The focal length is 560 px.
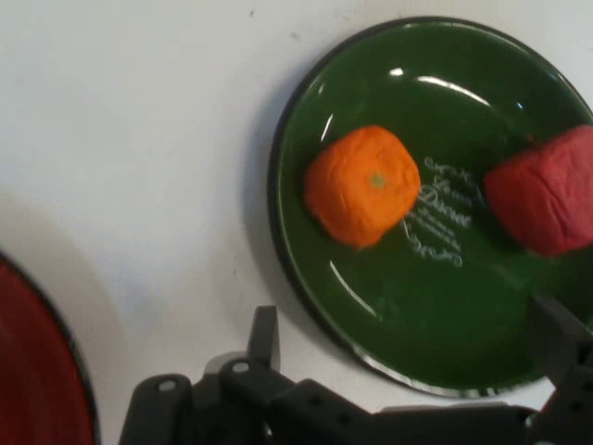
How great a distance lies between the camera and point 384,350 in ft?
1.011

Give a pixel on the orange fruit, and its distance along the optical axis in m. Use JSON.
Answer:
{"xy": [361, 185], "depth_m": 0.300}

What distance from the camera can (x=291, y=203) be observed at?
33.0 centimetres

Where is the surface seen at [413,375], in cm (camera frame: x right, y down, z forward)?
(6.2, 8.2, 30.0)

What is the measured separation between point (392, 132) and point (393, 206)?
2.95 inches

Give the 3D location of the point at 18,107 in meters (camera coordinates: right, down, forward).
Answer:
(-0.153, -0.063, 0.312)

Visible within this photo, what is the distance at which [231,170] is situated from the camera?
334 millimetres

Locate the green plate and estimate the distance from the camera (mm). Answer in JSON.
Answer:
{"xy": [388, 314], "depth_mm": 334}

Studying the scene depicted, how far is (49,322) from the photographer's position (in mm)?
263

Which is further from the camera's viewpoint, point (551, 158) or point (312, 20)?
point (312, 20)

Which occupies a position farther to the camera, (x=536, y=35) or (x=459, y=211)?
(x=536, y=35)

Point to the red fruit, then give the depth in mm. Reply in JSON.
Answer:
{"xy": [544, 191], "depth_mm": 313}

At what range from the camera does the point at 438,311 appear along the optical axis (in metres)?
0.344

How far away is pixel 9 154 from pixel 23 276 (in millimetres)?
80

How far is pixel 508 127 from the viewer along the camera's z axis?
1.243 ft

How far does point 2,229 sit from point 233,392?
0.753 feet

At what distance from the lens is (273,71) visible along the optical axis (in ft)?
1.154

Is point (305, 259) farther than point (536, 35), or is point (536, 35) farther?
point (536, 35)

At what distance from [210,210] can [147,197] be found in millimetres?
36

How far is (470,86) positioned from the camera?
0.374 meters
